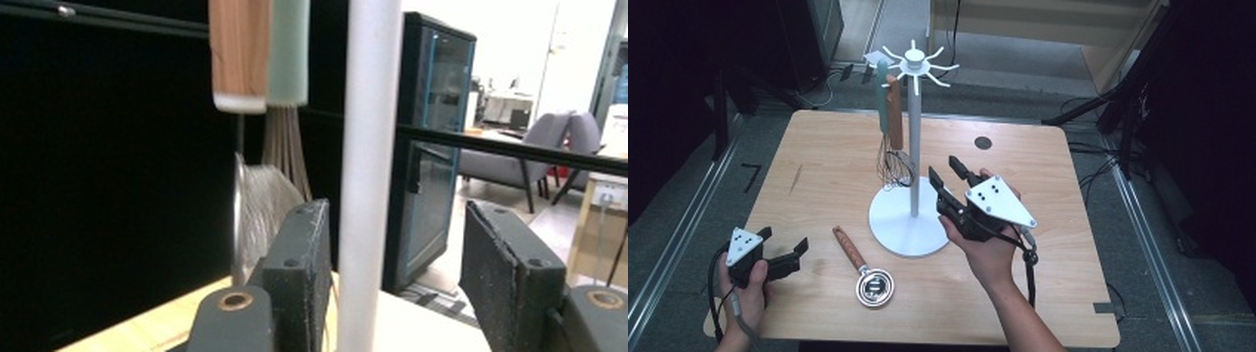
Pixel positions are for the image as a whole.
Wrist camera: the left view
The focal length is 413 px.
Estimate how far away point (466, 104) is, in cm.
196.8
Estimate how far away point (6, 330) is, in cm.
98.4
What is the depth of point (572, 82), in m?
4.24
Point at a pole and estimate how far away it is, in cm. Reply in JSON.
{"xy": [367, 184], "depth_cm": 16.3}
